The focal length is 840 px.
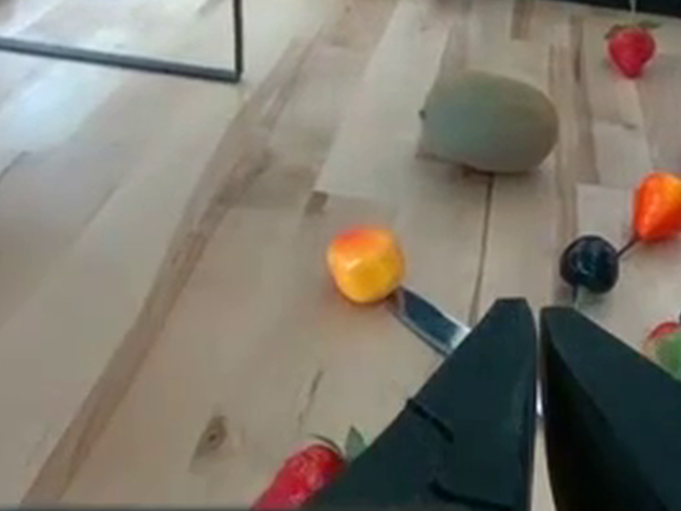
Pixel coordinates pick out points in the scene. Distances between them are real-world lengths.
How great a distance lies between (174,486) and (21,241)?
15.0cm

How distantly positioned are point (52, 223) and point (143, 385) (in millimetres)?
111

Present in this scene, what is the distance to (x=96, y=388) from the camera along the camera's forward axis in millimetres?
312

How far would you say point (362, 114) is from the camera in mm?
481

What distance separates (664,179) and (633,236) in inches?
1.23

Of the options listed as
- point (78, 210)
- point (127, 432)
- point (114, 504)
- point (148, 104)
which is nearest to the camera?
point (114, 504)

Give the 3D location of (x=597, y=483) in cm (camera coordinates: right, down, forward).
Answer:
(2.4, 2.1, 7.7)

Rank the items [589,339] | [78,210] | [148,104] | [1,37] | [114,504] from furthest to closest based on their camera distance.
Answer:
[1,37]
[148,104]
[78,210]
[114,504]
[589,339]

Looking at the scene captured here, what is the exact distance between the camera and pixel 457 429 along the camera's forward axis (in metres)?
0.071

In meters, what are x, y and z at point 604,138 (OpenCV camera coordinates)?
(0.155, -0.069, 0.470)

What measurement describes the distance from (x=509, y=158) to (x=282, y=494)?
0.225 metres

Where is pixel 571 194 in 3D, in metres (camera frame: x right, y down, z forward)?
(0.121, -0.031, 0.423)

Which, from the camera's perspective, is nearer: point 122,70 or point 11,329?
point 11,329

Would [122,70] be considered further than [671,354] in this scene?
Yes

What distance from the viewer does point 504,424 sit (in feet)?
0.235

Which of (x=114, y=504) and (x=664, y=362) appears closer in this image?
(x=114, y=504)

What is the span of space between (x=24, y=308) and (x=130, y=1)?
32.4cm

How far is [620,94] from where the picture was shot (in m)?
0.519

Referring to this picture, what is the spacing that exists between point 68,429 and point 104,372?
0.026 meters

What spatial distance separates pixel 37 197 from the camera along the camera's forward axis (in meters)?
0.404

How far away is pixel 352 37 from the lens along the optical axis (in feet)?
1.869

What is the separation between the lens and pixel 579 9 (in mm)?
638

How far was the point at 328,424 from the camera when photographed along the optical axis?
11.79 inches
